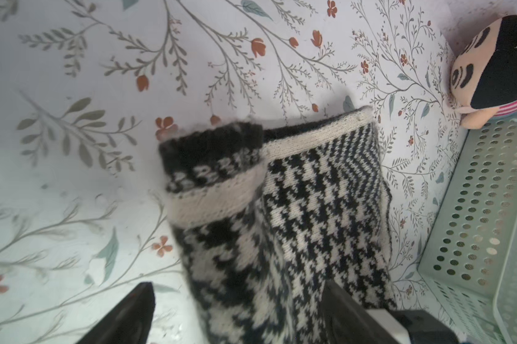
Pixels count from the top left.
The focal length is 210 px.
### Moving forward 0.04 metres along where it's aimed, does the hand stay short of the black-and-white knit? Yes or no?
yes

